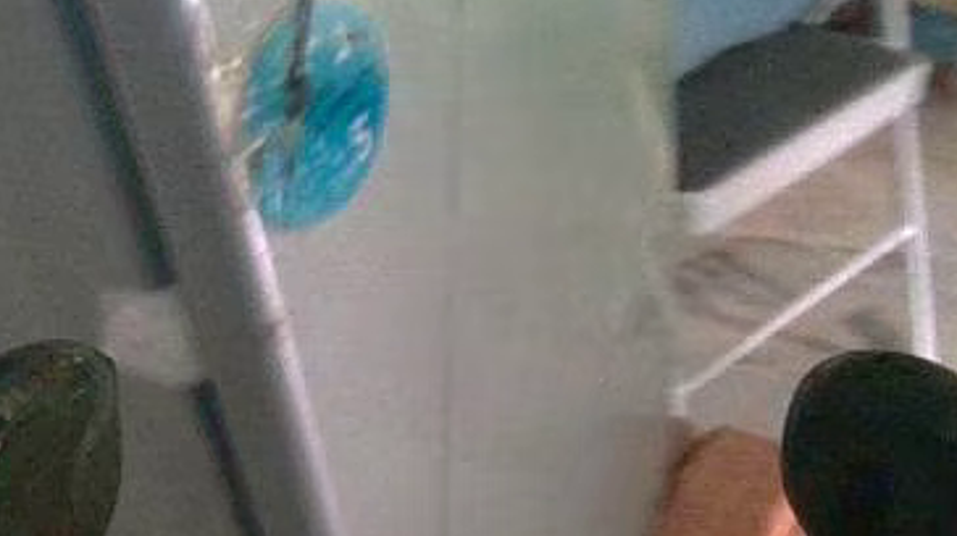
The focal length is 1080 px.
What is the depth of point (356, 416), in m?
0.394
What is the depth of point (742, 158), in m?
0.908
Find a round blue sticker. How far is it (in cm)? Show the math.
Location: (311, 158)
Edges: (314, 6), (314, 224)
Size in pixels = 224 - 6 = 218 px
Actual size ≈ 6.7 cm
Depth = focal length * actual size / size in pixels = 1080 * 6.7 / 218 = 33.2 cm
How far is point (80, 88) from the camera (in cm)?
28.5
